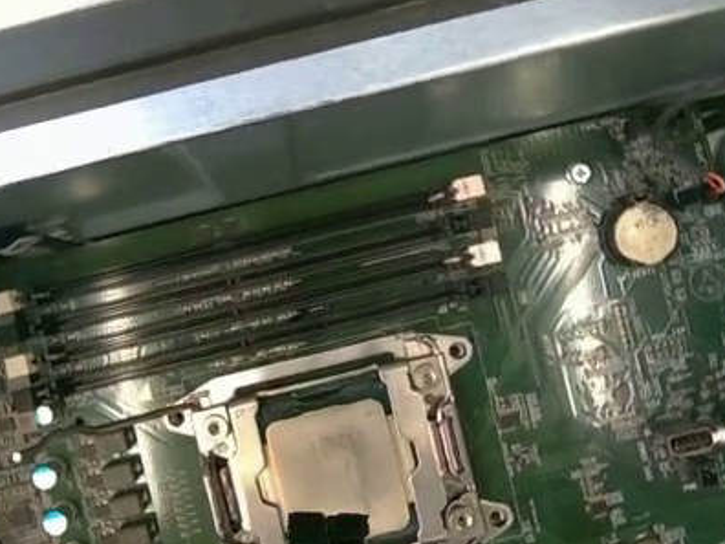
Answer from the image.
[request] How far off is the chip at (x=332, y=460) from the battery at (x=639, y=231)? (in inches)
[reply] 4.8 inches
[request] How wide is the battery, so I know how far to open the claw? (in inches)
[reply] 1.0 inches
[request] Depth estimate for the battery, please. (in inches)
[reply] 9.0 inches
